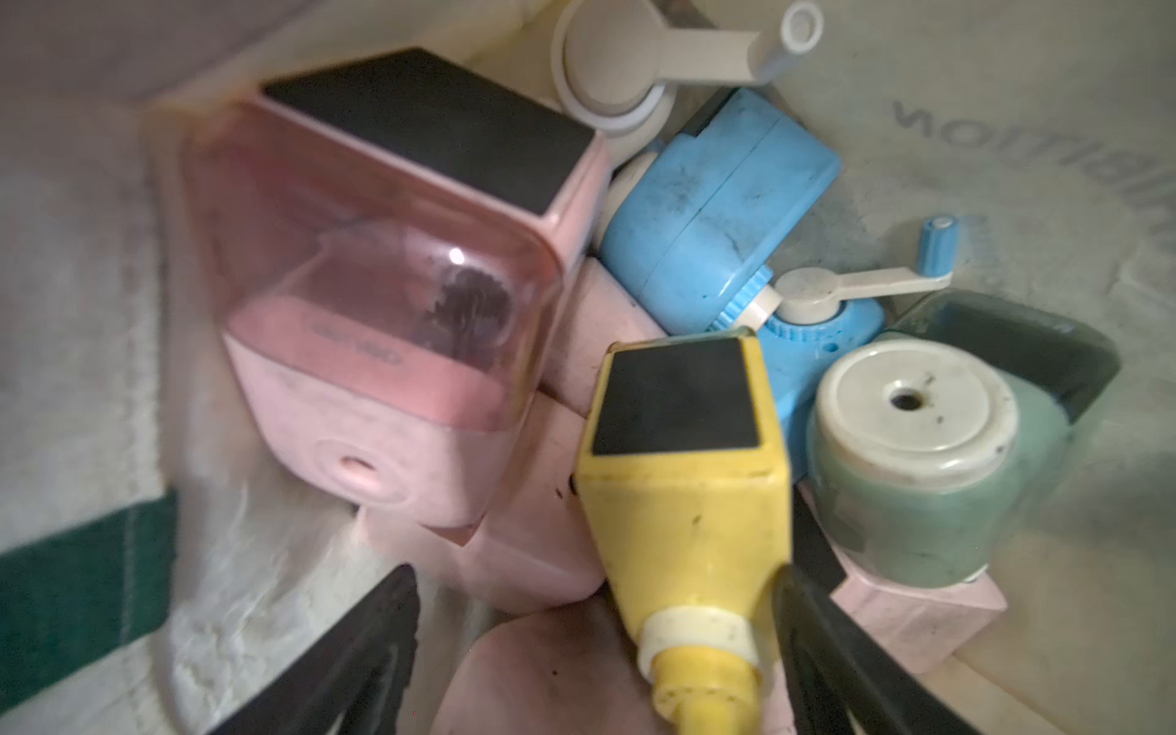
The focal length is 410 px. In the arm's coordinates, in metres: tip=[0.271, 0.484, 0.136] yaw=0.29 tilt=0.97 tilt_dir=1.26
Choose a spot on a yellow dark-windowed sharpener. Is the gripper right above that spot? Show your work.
Yellow dark-windowed sharpener: pixel (683, 483)
Where the gripper would land: (498, 565)
Gap right in the picture ≈ 0.003 m
Gap up in the picture ≈ 0.023 m
Picture right, in the arm's axes = (cos(yaw), sin(yaw)) = (cos(0.29), sin(0.29)) = (0.958, 0.286)
Picture up, in the arm's axes = (-sin(yaw), cos(yaw)) = (-0.286, 0.958)
Move = gap right × picture right + gap up × picture up = 0.003 × (0.958, 0.286) + 0.023 × (-0.286, 0.958) = (-0.004, 0.023) m
New position = tip + move = (0.271, 0.484) + (-0.004, 0.023) = (0.267, 0.507) m
Length of the move = √((-0.004)² + 0.023²) = 0.023 m
Lined up (within 0.02 m)? 0.023 ≥ 0.02, so no
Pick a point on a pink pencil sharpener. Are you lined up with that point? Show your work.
Pink pencil sharpener: pixel (394, 195)
Where the gripper would land: (498, 565)
Gap right in the picture ≈ -0.056 m
Gap up in the picture ≈ 0.063 m
Picture right, in the arm's axes = (cos(yaw), sin(yaw)) = (cos(0.29), sin(0.29)) = (0.958, 0.286)
Picture up, in the arm's axes = (-sin(yaw), cos(yaw)) = (-0.286, 0.958)
Move = gap right × picture right + gap up × picture up = -0.056 × (0.958, 0.286) + 0.063 × (-0.286, 0.958) = (-0.072, 0.044) m
New position = tip + move = (0.271, 0.484) + (-0.072, 0.044) = (0.199, 0.528) m
Length of the move = √((-0.072)² + 0.044²) = 0.084 m
Lined up (within 0.02 m)? 0.084 ≥ 0.02, so no
